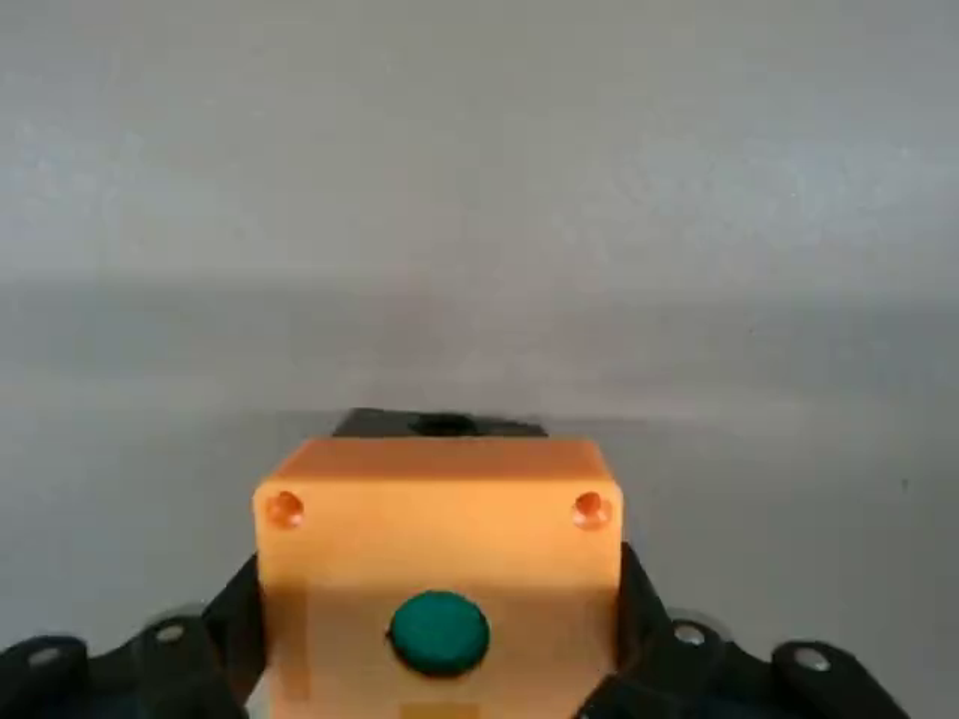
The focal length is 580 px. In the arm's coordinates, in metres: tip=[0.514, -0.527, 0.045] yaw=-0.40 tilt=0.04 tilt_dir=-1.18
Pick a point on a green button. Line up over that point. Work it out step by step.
Green button: at (438, 629)
Going straight down, the gripper lands at: (451, 556)
Gap right in the picture: about -0.002 m
Gap up in the picture: about -0.001 m
Picture right, in the arm's axes = (cos(yaw), sin(yaw)) = (cos(-0.40), sin(-0.40)) = (0.921, -0.389)
Picture up, in the arm's axes = (-sin(yaw), cos(yaw)) = (0.389, 0.921)
Move = gap right * picture right + gap up * picture up = -0.002 * (0.921, -0.389) + (-0.001) * (0.389, 0.921) = (-0.002, 0.000) m
Target = tip + move = (0.514, -0.527) + (-0.002, 0.000) = (0.512, -0.527) m
Length of the move = sqrt((-0.002)^2 + 0.000^2) = 0.002 m
Lined up already (within 0.02 m)? 0.002 < 0.02, so yes
